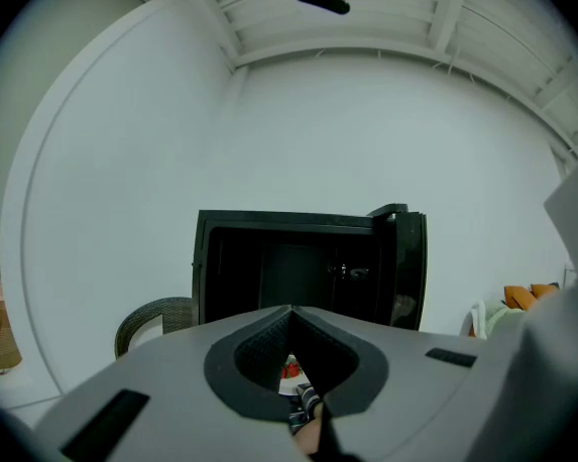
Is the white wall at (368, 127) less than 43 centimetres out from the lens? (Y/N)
N

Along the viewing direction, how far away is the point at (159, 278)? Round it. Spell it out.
sixty-six centimetres

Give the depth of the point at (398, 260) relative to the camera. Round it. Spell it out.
nineteen centimetres

